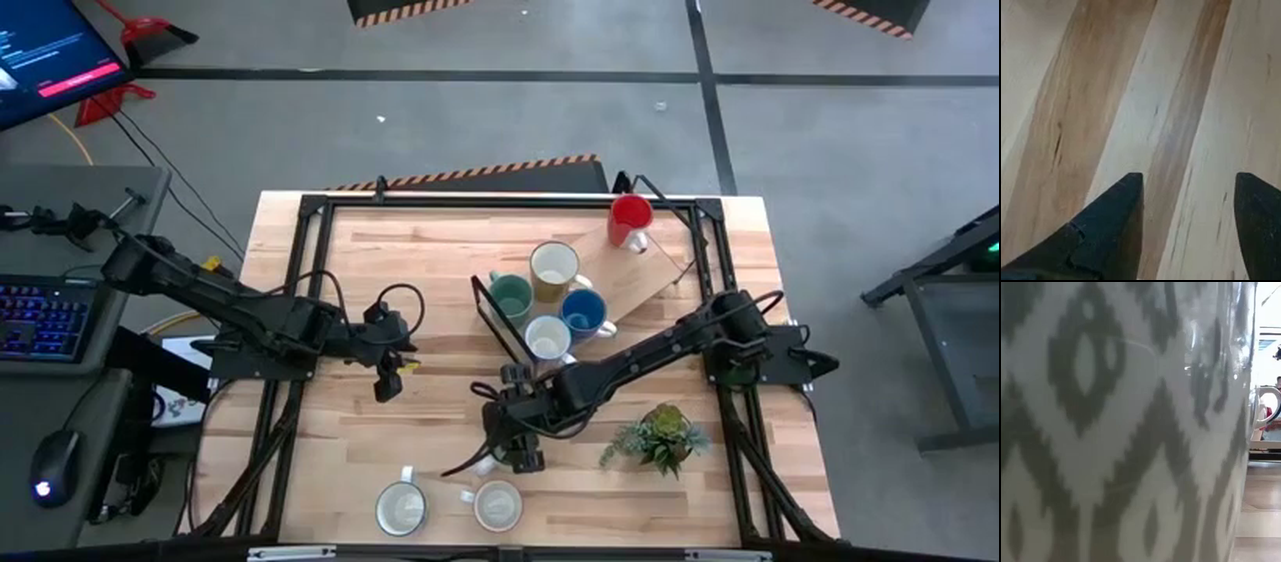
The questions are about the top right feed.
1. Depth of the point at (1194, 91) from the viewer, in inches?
approximately 8.8 in
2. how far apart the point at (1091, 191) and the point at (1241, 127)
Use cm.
approximately 8.8 cm
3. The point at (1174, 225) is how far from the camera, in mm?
approximately 200 mm
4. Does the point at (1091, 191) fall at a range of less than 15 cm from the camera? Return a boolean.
false
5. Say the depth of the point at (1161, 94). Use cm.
approximately 22.1 cm
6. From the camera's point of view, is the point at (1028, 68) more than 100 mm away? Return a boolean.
true
